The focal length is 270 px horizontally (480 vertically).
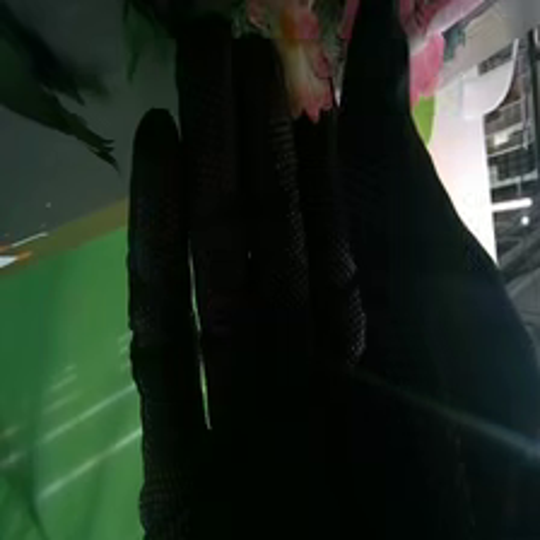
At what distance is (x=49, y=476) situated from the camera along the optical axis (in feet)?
3.25

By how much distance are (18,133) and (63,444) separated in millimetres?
1163

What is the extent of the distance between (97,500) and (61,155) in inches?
46.57

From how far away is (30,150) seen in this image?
0.481 feet

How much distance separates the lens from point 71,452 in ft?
3.33

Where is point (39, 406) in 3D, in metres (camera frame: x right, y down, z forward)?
(-0.841, 0.281, 0.976)

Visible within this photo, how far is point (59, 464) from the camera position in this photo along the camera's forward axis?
100.2 centimetres

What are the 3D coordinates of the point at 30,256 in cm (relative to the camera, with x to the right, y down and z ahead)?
(-25.8, -0.7, 28.7)

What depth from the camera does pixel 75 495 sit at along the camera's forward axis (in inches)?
40.34

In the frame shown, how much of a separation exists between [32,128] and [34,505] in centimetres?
123.8

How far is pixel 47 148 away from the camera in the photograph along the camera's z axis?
15.2 cm

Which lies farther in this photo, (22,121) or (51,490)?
(51,490)

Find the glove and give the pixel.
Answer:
(266, 314)

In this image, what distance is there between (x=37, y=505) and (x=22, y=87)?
4.135 feet

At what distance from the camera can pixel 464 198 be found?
8.364ft

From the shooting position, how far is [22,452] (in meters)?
0.96
